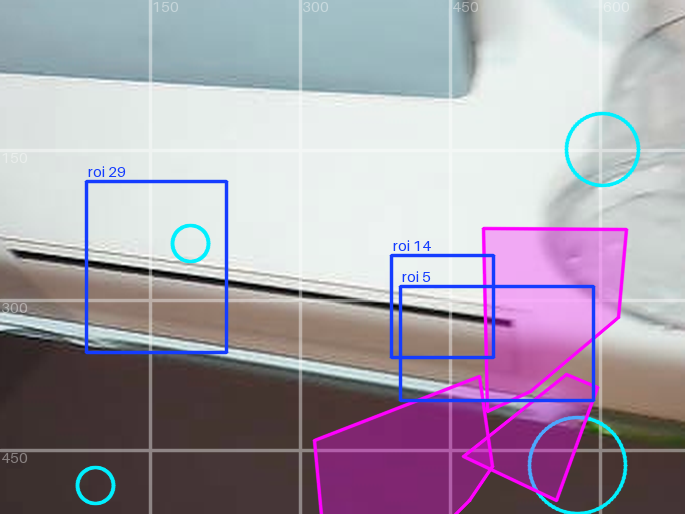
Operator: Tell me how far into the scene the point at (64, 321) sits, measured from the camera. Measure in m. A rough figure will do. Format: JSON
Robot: {"answer_m": 0.82}
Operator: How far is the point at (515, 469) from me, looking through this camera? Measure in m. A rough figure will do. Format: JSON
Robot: {"answer_m": 0.67}
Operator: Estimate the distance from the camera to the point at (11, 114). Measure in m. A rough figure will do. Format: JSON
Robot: {"answer_m": 0.51}
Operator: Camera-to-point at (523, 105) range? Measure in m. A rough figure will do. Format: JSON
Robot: {"answer_m": 0.39}
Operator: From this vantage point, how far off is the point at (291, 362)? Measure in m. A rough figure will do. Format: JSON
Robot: {"answer_m": 0.76}
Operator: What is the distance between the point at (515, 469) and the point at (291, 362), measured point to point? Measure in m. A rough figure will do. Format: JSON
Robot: {"answer_m": 0.20}
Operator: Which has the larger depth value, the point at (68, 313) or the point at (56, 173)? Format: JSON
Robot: {"answer": "point at (68, 313)"}
